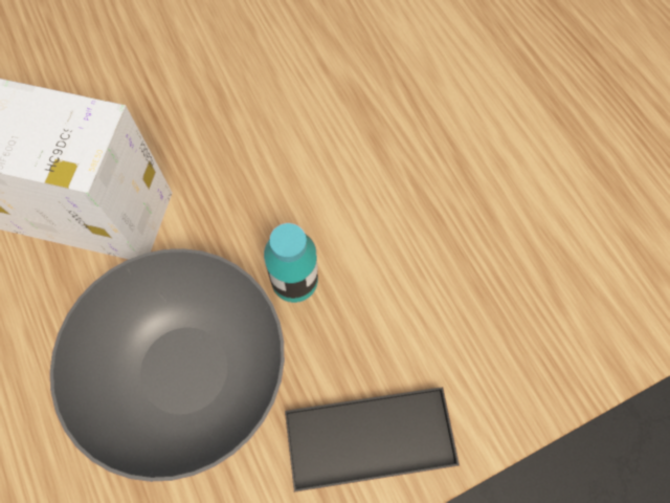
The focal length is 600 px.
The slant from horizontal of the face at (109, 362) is 42 degrees.
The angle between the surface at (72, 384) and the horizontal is 63 degrees.
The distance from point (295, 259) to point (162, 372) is 0.174m.
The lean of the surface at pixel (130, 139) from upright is 0 degrees.
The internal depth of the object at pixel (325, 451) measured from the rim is 0.011m.
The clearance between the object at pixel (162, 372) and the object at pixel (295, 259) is 0.014m.
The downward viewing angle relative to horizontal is 69 degrees.
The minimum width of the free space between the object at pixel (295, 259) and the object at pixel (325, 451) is 0.102m.
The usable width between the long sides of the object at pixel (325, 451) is 0.065m.
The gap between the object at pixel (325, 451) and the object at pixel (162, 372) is 0.027m.
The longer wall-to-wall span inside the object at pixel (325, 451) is 0.141m.
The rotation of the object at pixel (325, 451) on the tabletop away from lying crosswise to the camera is 8 degrees.
